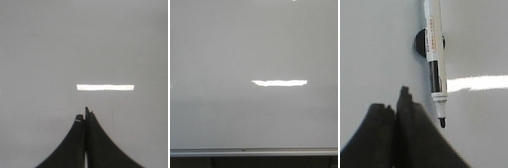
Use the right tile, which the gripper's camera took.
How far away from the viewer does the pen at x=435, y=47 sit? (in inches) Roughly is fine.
14
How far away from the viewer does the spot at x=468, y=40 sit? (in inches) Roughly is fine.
15
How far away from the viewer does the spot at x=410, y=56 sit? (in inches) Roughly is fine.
15
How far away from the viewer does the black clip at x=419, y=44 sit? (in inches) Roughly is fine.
15
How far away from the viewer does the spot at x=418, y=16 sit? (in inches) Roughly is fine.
15
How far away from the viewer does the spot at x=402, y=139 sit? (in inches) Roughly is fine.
4
